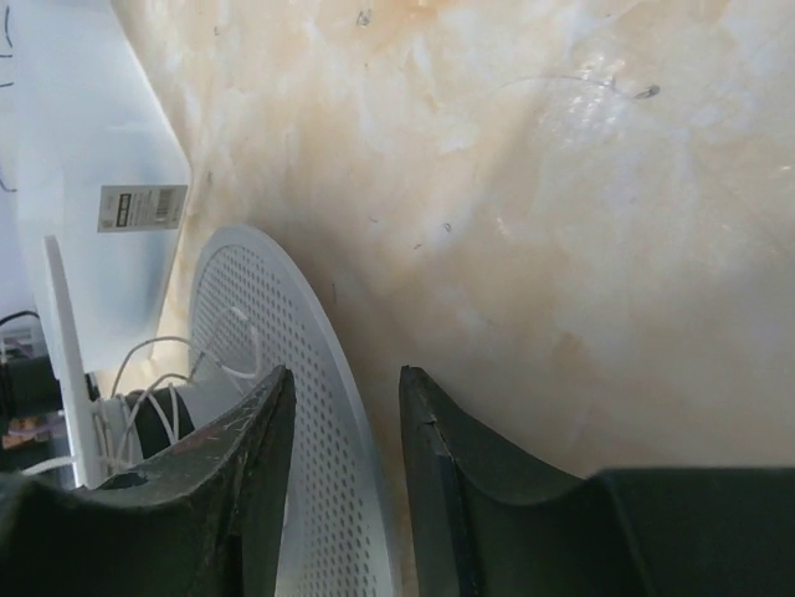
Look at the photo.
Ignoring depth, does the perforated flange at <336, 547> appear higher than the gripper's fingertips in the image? no
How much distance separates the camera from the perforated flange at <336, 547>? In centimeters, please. about 16.5cm
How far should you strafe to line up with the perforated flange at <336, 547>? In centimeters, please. left 0.5cm
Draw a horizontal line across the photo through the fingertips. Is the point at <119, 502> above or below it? below
